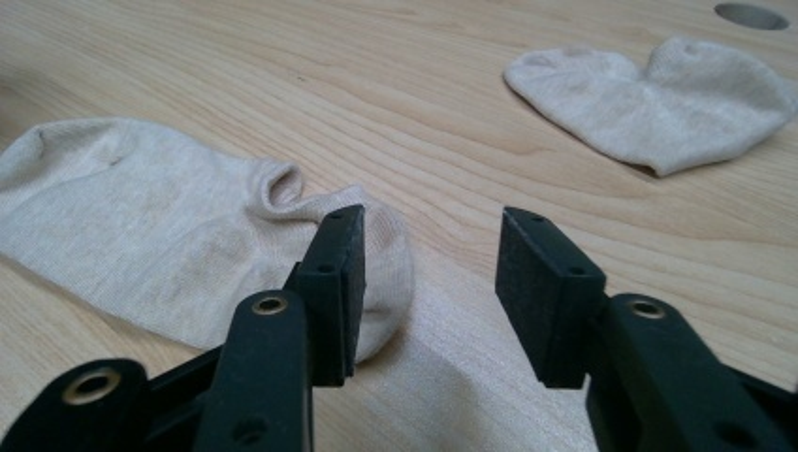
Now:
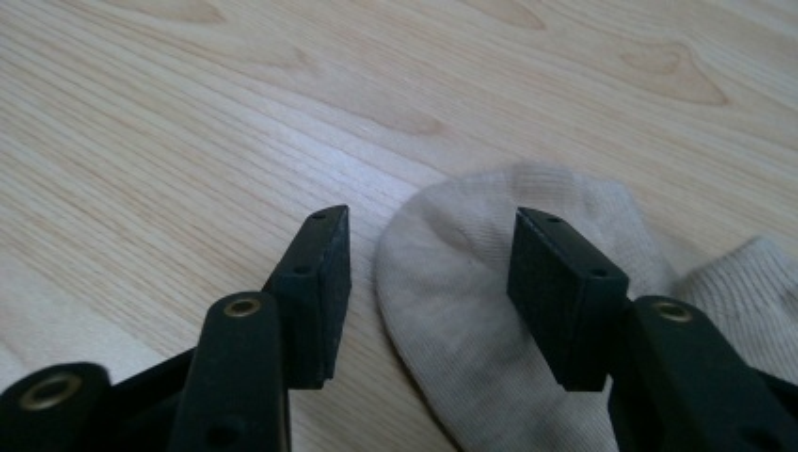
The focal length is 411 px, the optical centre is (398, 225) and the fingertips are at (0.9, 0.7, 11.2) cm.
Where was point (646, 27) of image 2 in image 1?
[622, 22]
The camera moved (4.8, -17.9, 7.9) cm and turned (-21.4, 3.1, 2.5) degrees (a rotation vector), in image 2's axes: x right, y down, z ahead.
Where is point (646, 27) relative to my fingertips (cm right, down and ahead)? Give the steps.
Match in image 1: (622, 22)
Lens distortion: small
Without the rotation = (622, 22) rotated by (21.4, -3.1, -2.5) degrees = (646, -228)
Disparity in y = -228 − 27 = -255 px
Pixels from centre = -228 − 225 = -453 px
Depth = (focal length × move down − pixels from centre × move ahead) / disparity = (411 × (-17.9) − (-453) × 7.9) / (-255) = (-7356.9 − (-3578.7)) / (-255) = -3778.2 / (-255) = 14.8 cm
Right of the camera ≈ 9.1 cm
Down from the camera ≈ -7.2 cm
From the fingertips = (right, down, depth) − fingertips = (9.1, -7.2, 14.8) − (0.9, 0.7, 11.2) = (8.2, -7.9, 3.6) cm
Is that point where the fingertips would close? no
